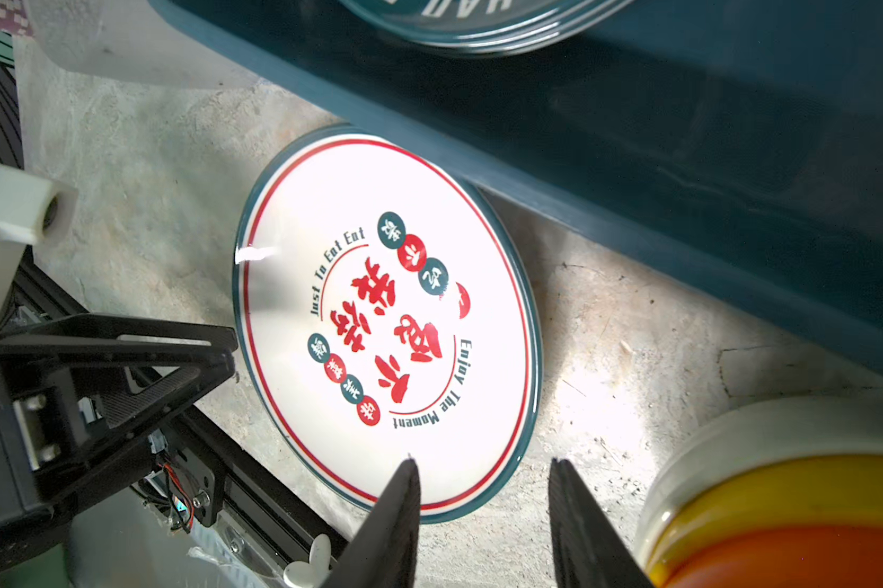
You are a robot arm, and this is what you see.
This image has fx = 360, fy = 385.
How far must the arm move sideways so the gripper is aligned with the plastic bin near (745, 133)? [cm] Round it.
9 right

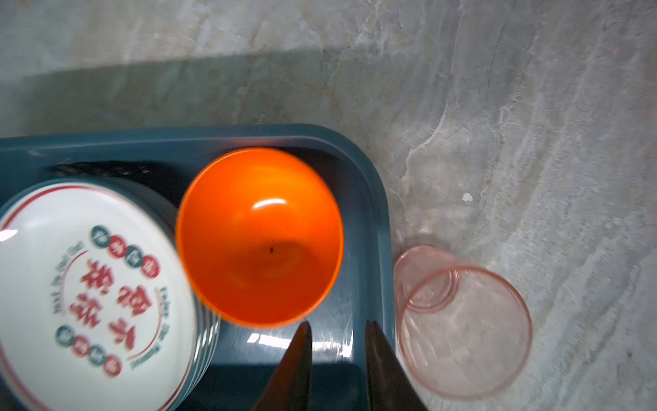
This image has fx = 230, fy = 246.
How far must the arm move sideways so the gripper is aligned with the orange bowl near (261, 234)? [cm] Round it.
6 left

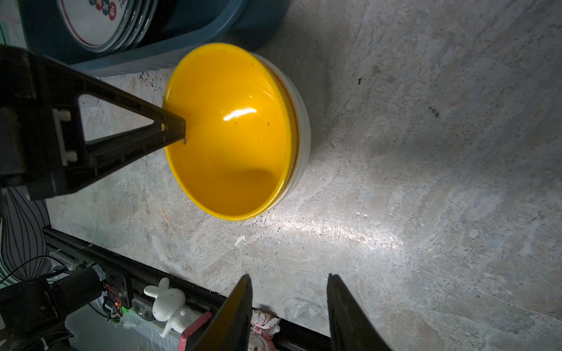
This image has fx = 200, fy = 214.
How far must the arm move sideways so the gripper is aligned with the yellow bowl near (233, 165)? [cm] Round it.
5 left

